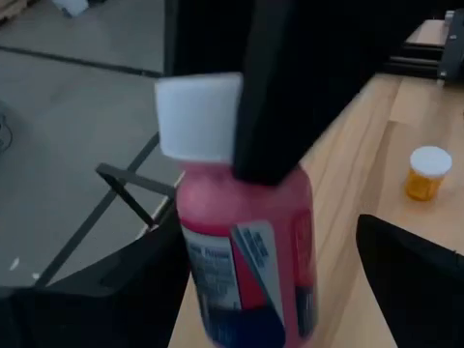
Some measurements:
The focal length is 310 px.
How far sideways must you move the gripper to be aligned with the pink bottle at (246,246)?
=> Just about 0.012 m to the left.
